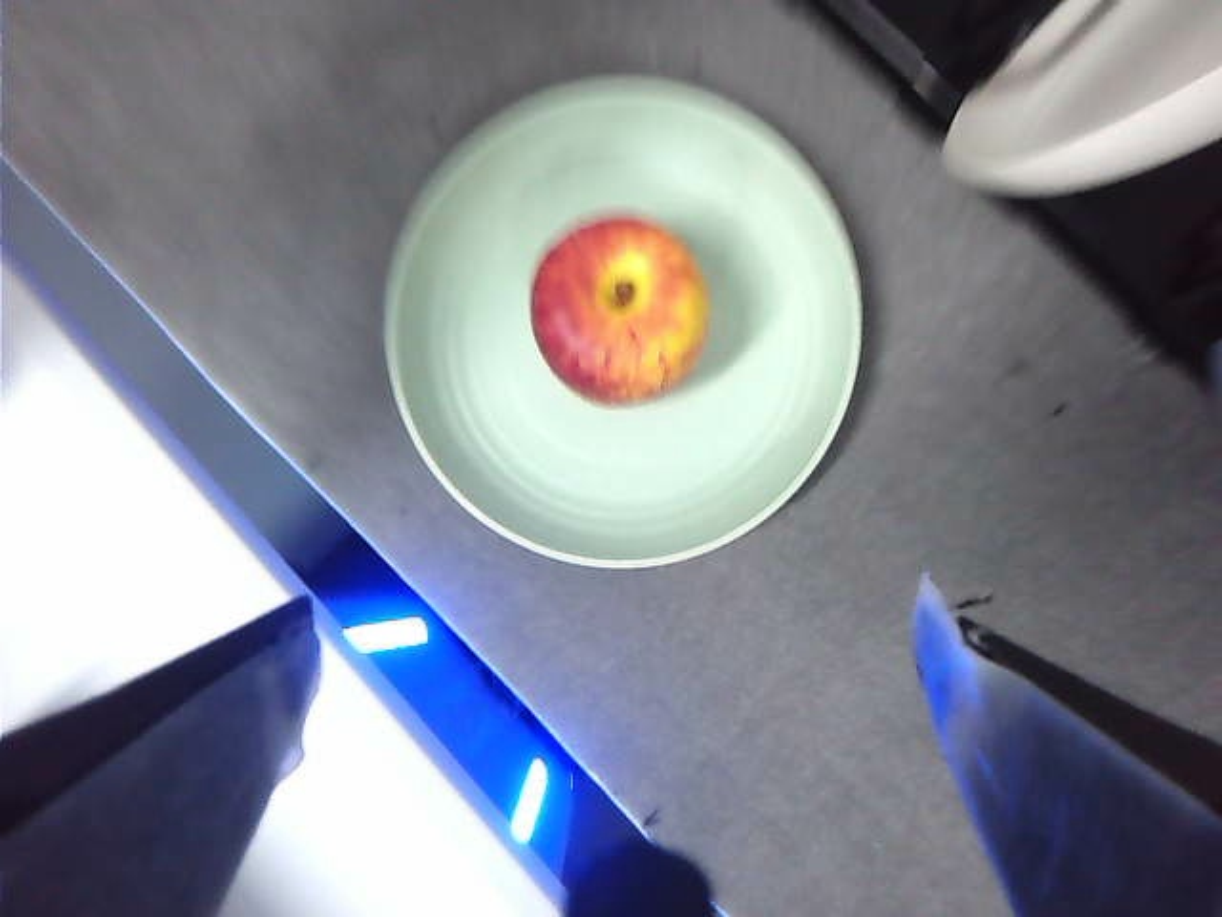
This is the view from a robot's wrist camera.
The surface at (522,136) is 2.1 cm above the table.
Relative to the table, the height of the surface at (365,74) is 0.0 cm.
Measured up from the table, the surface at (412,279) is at 1.9 cm.
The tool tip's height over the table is 24.8 cm.
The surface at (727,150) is 1.8 cm above the table.
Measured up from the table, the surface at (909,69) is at 1.8 cm.
